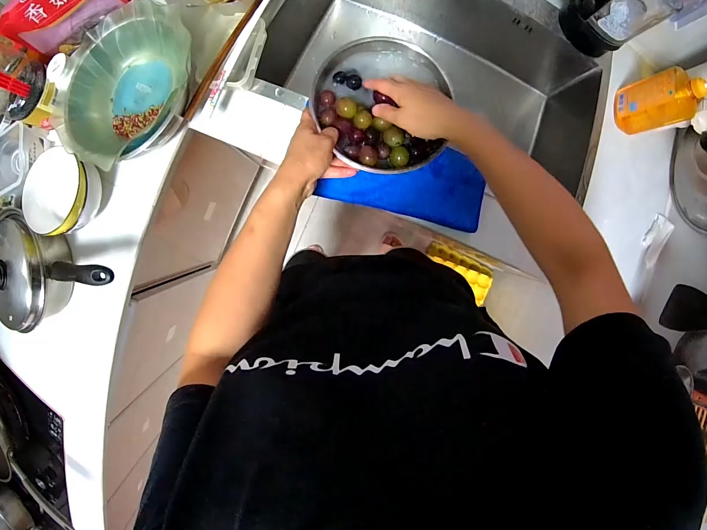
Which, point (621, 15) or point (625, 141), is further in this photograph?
point (625, 141)

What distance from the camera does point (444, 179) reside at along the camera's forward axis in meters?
0.50

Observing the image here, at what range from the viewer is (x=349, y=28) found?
2.213ft

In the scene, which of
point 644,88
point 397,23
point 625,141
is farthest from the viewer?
point 397,23

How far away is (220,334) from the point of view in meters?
0.30

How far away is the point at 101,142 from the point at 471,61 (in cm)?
79.0

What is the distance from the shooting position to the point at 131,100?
0.43 m

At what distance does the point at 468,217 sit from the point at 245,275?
12.91 inches

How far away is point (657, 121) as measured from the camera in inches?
17.37

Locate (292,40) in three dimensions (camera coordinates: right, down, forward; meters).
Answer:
(-0.127, -0.438, 0.589)

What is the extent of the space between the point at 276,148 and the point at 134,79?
27.8cm

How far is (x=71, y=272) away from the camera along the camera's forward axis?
406 millimetres

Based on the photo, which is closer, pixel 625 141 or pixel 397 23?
pixel 625 141

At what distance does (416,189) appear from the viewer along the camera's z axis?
50.0cm

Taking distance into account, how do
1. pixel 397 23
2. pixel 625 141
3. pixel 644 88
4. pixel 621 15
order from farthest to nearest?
pixel 397 23 > pixel 625 141 > pixel 644 88 > pixel 621 15

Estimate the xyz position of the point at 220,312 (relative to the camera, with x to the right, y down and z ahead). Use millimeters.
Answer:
(-123, 46, 312)

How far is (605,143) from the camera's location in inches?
20.66

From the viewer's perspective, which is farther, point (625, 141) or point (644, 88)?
point (625, 141)

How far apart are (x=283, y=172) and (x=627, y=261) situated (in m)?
0.67

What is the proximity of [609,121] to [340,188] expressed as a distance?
0.55 m

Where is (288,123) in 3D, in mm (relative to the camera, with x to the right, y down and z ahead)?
(-100, -209, 493)

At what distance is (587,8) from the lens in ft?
1.26

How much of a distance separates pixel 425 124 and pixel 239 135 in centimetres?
28.5
